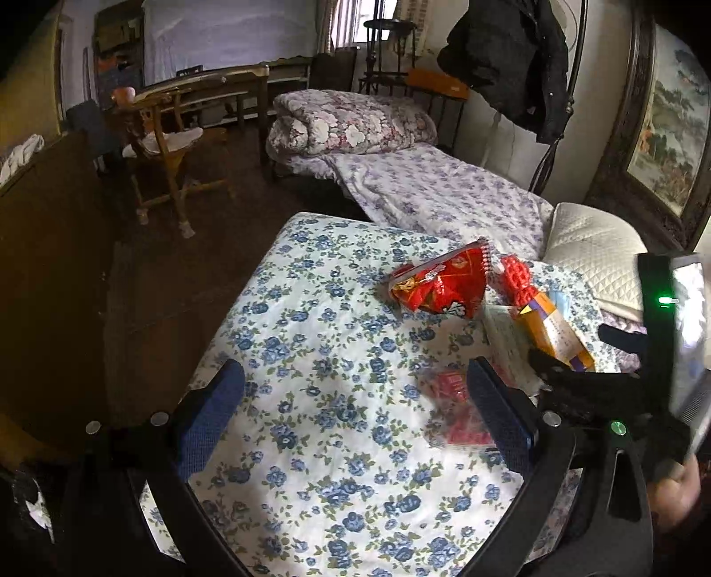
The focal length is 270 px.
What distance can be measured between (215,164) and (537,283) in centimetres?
211.1

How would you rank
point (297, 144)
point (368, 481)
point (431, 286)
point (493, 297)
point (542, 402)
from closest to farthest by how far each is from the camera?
point (542, 402), point (368, 481), point (431, 286), point (493, 297), point (297, 144)

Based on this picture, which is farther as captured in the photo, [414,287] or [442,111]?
[442,111]

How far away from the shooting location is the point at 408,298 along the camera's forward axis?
248 millimetres

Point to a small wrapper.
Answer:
(449, 408)

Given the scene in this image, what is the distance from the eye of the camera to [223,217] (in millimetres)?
1252

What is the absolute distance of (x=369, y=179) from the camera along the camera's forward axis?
88.9cm

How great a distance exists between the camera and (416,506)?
14.4 centimetres

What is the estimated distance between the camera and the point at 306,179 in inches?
64.17

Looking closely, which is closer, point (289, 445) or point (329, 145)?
point (289, 445)

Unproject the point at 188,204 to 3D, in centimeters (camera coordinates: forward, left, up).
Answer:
(131.4, 96.3, 46.1)

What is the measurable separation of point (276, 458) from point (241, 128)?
2818 millimetres

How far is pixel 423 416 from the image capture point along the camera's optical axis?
196mm

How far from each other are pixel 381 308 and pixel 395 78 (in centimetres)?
182.7

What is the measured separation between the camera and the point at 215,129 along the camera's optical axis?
43.61 inches

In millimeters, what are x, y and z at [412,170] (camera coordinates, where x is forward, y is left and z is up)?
(1099, -244, 496)

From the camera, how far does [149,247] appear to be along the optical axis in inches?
41.03

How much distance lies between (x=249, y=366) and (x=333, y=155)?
3.343 feet
